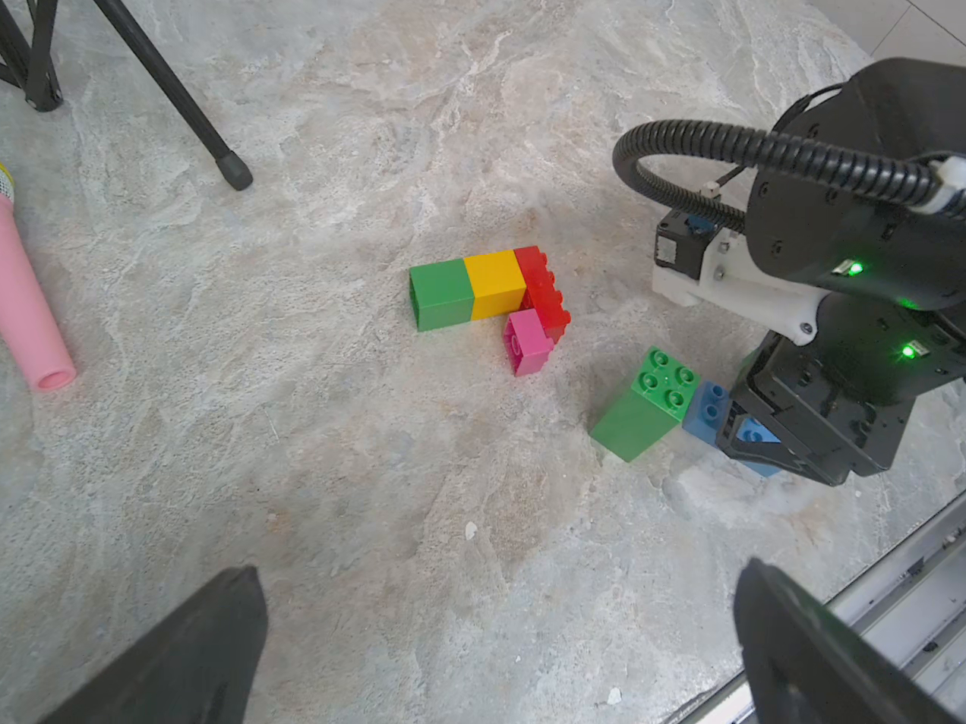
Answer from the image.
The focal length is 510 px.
Q1. Considering the location of the green brick @ (443, 297), what displacement along the camera's left/right, up/down and forward/back would the pink brick @ (529, 344) need to reach it? Give it in metres. Roughly is fine. Use signs: + is right and up and forward. Return JSON.
A1. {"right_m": -0.06, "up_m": 0.03, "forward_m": 0.01}

Q2. Express, in the camera's frame, the shift needed to bring the pink brick @ (529, 344) to the location of the yellow brick @ (494, 271): left/right, up/down, forward/back. Give it in metres. Roughly is fine. Use signs: + is right and up and forward. Return JSON.
A2. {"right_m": -0.02, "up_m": 0.05, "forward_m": 0.02}

Q3. Is the measured width of the green brick @ (443, 297) above 0.03 m? Return JSON.
A3. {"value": true}

